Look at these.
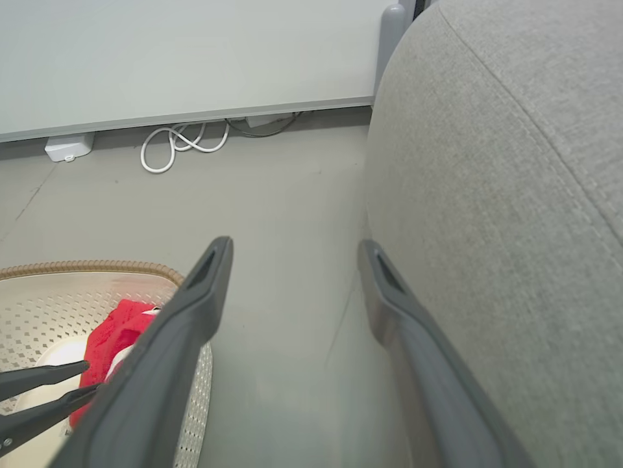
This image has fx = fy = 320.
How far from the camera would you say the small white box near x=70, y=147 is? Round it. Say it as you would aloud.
Sixty-eight centimetres.
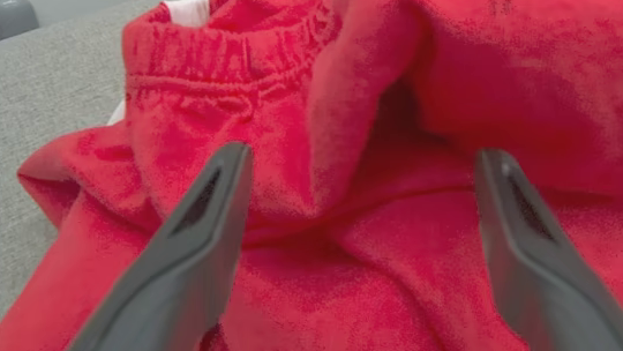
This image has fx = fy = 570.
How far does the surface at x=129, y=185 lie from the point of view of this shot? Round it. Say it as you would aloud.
Seventeen centimetres.
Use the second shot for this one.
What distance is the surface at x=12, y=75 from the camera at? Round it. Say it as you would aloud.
Thirty-one centimetres.
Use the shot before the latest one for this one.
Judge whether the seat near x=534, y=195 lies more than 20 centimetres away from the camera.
No.
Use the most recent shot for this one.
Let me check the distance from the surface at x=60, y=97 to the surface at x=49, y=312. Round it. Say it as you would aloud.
Sixteen centimetres.
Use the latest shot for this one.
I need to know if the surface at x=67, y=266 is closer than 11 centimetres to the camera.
No.
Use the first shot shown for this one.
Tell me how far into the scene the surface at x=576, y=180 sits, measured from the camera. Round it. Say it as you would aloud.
Twelve centimetres.
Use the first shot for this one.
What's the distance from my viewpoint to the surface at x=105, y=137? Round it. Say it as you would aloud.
Seventy-three centimetres.
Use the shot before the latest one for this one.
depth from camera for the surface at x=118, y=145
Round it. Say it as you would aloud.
Seventy-one centimetres.
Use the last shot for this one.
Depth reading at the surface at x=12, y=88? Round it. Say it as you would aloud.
Thirty-one centimetres.
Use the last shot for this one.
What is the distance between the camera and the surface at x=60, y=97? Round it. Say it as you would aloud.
Twenty-nine centimetres.
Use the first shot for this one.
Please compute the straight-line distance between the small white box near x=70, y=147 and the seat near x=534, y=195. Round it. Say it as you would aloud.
Eighty-six centimetres.
